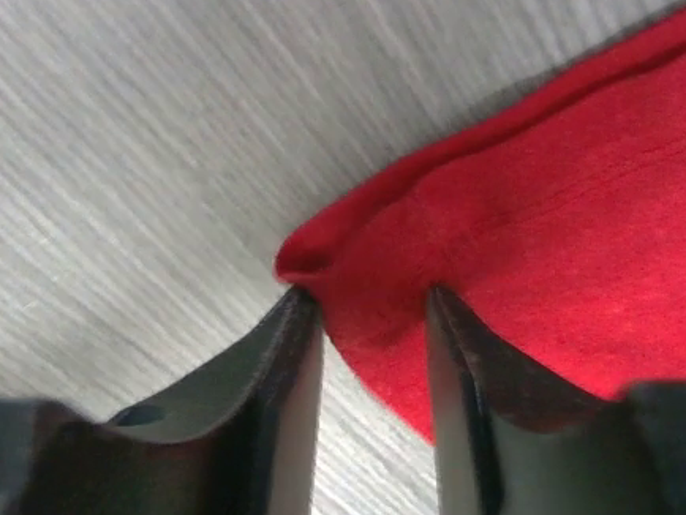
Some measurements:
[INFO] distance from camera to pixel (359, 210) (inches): 5.3
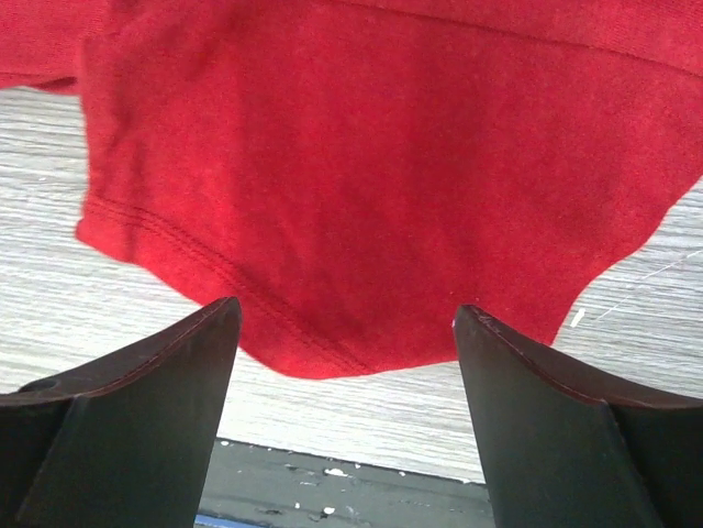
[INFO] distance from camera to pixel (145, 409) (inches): 3.3
